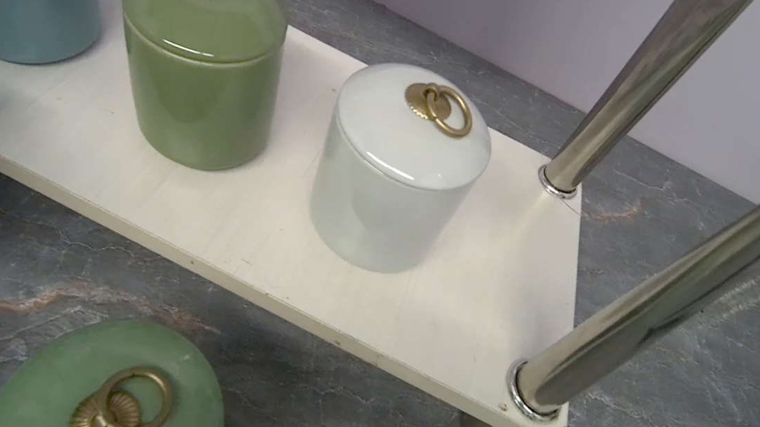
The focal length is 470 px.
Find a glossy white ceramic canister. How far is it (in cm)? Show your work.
Location: (393, 208)
Opposite edges: (330, 248), (446, 81)
Apparent size = √((446 - 330)² + (248 - 81)²) = 203 px
Actual size ≈ 9.7 cm
Depth = focal length × actual size / apparent size = 470 × 9.7 / 203 = 22.5 cm
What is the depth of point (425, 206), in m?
0.21
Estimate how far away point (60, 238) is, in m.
0.29
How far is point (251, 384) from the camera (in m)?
0.27
